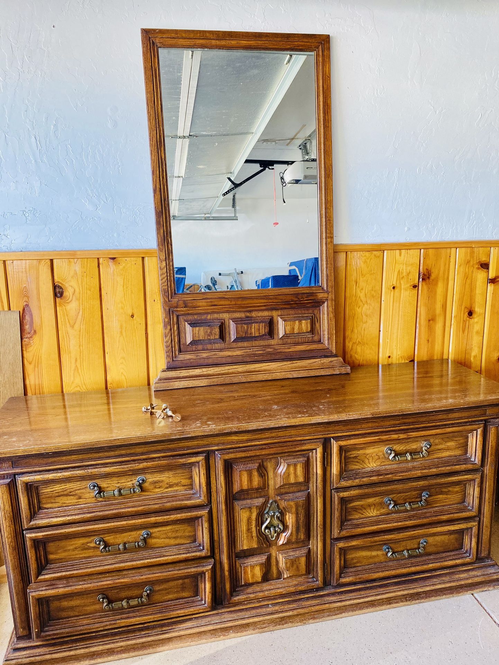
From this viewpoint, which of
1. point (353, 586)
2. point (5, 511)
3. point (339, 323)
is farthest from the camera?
point (339, 323)

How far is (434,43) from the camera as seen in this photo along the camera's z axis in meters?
1.72

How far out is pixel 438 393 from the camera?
1503 mm

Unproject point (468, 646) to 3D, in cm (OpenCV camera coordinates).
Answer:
(68, 98, 134)

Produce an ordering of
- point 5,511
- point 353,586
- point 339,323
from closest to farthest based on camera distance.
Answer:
point 5,511 < point 353,586 < point 339,323

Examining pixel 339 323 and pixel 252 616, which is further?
pixel 339 323

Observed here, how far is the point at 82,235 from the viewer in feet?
5.27

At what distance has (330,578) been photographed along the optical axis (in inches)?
57.7

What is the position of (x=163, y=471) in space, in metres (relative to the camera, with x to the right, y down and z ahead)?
(-0.26, 0.42, 1.31)

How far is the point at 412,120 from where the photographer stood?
175cm

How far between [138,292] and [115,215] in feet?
0.97

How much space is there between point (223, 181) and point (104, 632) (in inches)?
60.7

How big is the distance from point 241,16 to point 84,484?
1.69m

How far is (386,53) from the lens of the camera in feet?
5.53

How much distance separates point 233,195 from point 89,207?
0.54m

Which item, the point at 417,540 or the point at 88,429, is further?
the point at 417,540

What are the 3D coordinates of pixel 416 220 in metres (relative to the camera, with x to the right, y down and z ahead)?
(0.71, -0.48, 1.83)

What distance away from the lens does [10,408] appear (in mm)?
1486

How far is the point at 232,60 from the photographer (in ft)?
5.06

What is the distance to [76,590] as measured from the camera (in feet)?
4.22

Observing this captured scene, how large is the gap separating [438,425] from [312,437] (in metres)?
0.45

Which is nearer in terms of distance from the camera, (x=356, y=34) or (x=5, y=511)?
(x=5, y=511)

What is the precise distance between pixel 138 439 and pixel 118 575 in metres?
0.45
